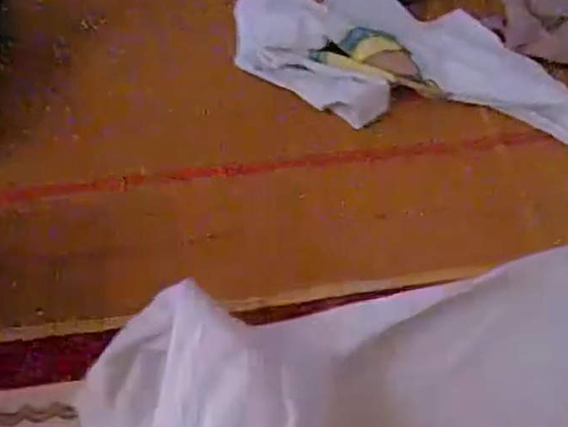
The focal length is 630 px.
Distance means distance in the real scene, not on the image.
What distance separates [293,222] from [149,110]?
0.183 meters

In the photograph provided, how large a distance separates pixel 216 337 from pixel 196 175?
0.239m

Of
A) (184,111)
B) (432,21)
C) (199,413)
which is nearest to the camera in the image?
(199,413)

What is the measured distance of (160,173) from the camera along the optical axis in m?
0.614

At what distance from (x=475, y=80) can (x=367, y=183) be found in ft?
0.580

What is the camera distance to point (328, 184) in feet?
2.055

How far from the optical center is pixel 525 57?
67.4cm

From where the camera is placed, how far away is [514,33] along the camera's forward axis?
2.268 feet

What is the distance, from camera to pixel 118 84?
25.80 inches

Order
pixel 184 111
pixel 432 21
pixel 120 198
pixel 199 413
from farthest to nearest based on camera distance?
pixel 432 21, pixel 184 111, pixel 120 198, pixel 199 413

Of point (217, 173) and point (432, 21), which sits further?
point (432, 21)

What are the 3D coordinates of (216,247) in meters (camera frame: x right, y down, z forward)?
(-0.061, 0.032, 0.596)

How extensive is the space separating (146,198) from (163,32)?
0.218m

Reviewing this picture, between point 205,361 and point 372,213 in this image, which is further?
point 372,213

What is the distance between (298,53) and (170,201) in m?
0.202

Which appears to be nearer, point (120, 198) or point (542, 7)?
point (120, 198)

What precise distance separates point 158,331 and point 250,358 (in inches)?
3.17

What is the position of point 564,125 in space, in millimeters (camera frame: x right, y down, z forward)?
(284, -89, 610)

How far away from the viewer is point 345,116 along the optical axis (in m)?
0.637

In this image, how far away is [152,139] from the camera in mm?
632

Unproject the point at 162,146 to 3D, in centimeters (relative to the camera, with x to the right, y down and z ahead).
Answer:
(-11.6, -6.5, 62.7)

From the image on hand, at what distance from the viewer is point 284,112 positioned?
65.2cm

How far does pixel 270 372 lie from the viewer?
1.335ft
